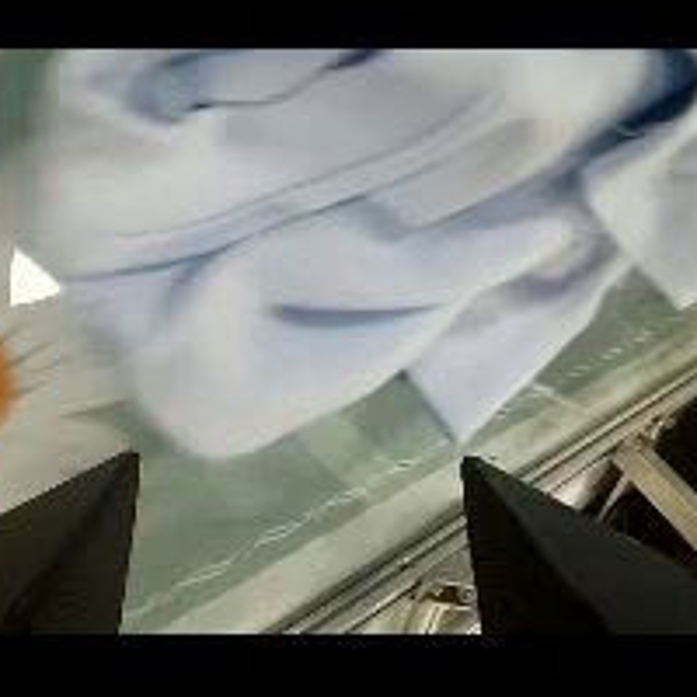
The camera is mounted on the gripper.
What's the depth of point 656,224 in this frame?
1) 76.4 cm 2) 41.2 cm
2) 41.2 cm
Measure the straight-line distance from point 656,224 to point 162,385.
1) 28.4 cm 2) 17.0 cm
1) 28.4 cm
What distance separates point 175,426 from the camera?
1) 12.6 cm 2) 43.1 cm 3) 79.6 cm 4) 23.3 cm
4) 23.3 cm
